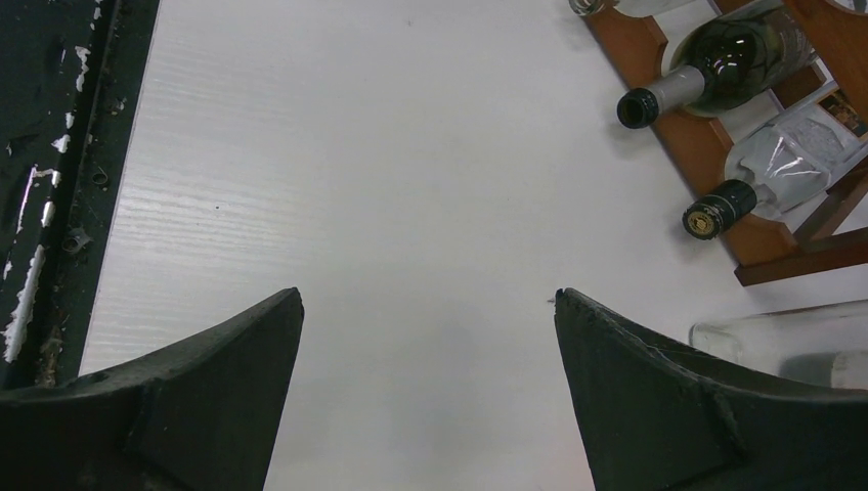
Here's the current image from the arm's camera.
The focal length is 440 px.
Which is closer to the robot gripper's fingertips: the black cap located at (728, 204), or the bottle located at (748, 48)? Answer in JSON. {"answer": "black cap"}
Should the gripper translate right or left in the image frame to increase separation from the wine rack located at (776, 253)? Answer in JSON. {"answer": "left"}
With the bottle as the fixed target, is the wine rack located at (776, 253) moved down or up in the image? Answer in JSON. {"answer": "up"}
